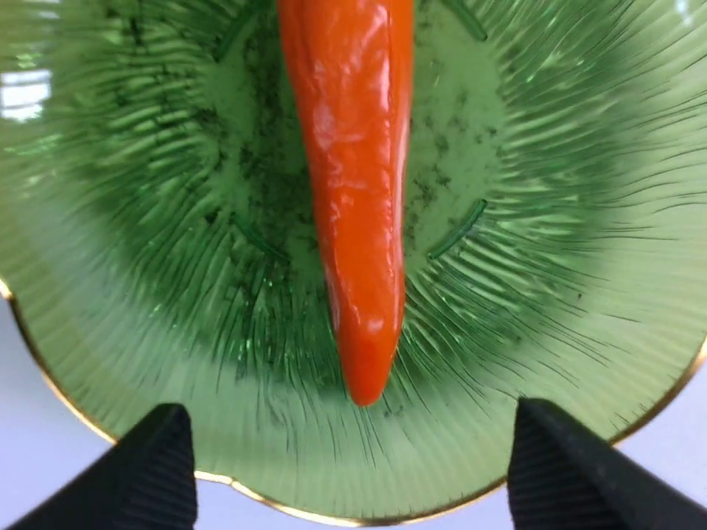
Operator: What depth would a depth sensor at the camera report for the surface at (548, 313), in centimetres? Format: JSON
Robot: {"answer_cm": 23.7}
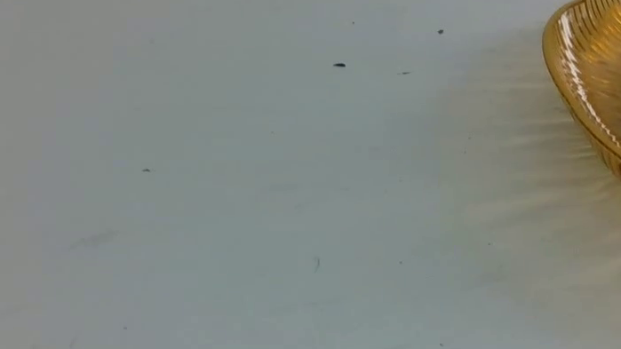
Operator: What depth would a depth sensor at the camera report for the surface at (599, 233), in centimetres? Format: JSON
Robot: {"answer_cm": 31.9}
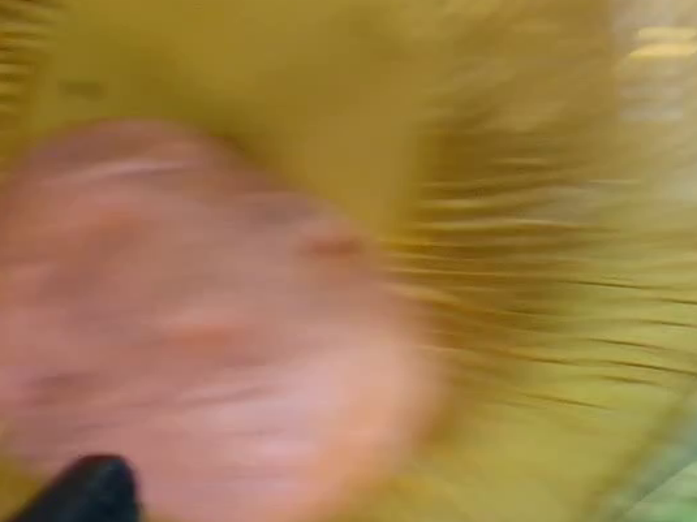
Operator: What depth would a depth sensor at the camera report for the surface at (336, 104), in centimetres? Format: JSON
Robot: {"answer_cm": 24.4}
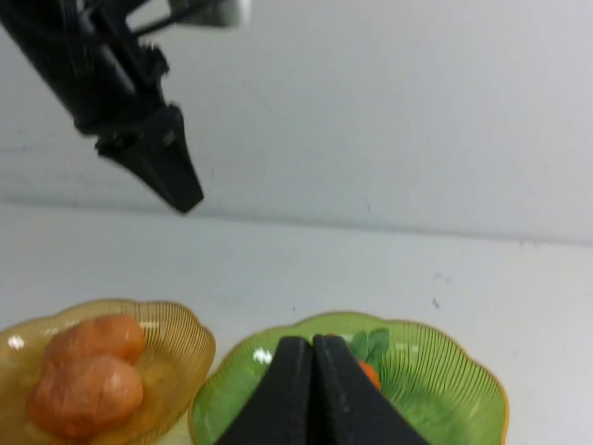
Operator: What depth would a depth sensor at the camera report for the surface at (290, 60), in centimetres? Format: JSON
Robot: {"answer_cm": 79.4}
